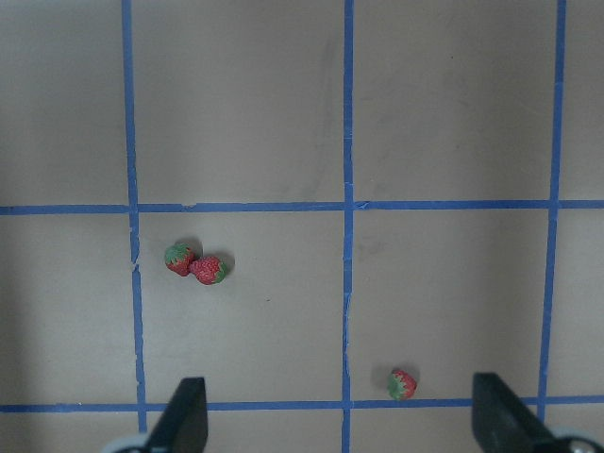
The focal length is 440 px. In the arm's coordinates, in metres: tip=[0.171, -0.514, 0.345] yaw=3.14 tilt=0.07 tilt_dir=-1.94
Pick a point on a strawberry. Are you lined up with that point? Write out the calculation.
Strawberry: pixel (179, 255)
Going straight down, the gripper lands at: (310, 265)
Offset right in the image ≈ -0.141 m
Offset up in the image ≈ 0.019 m
Image right, in the arm's axes = (cos(yaw), sin(yaw)) = (cos(3.14), sin(3.14)) = (-1.000, 0.002)
Image up, in the arm's axes = (-sin(yaw), cos(yaw)) = (-0.002, -1.000)
Move = offset right * image right + offset up * image up = -0.141 * (-1.000, 0.002) + 0.019 * (-0.002, -1.000) = (0.141, -0.019) m
Target = tip + move = (0.171, -0.514) + (0.141, -0.019) = (0.312, -0.533) m
Length of the move = sqrt(0.141^2 + (-0.019)^2) = 0.142 m
Lined up (within 0.02 m)? 0.142 >= 0.02, so no
